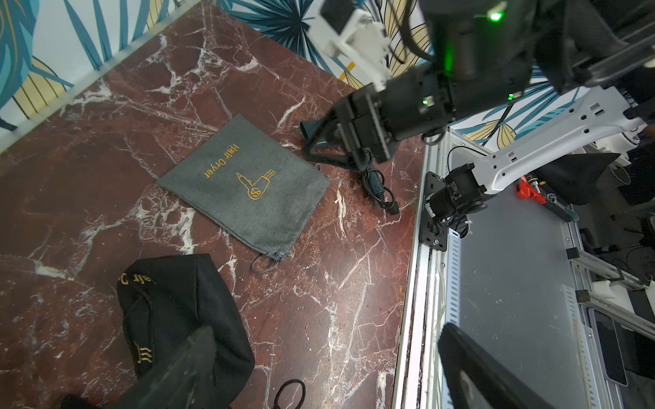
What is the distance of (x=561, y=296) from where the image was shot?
60.7 centimetres

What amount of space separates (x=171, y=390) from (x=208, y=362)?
0.070ft

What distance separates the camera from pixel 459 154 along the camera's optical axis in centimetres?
70.5

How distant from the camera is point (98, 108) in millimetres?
414

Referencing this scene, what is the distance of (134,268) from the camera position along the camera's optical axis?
0.277 m

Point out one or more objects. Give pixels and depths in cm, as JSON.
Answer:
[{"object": "black cloth pouch", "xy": [177, 311], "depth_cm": 27.3}]

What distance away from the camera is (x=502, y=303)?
0.538m

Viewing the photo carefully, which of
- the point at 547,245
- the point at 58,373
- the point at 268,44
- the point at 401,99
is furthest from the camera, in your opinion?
the point at 547,245

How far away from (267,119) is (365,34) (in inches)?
13.57

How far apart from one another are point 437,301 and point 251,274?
386 millimetres

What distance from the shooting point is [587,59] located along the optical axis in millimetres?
161

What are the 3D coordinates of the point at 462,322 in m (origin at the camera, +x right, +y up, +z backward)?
(0.287, -0.236, -0.487)

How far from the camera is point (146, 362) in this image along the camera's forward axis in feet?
0.827

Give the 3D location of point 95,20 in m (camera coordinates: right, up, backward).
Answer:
(-0.432, 0.320, -0.427)

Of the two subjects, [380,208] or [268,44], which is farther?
[268,44]

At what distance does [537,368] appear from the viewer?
0.500 metres

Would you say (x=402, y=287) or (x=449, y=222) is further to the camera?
(x=449, y=222)

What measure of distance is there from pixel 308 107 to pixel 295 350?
0.497m
